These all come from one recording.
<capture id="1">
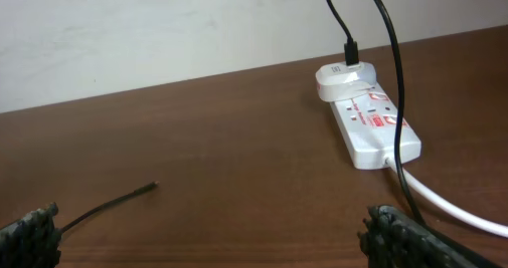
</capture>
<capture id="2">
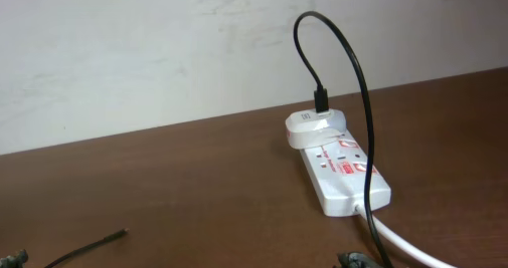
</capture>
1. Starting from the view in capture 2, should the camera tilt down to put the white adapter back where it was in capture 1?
yes
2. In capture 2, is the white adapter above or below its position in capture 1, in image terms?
below
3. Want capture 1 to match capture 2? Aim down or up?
up
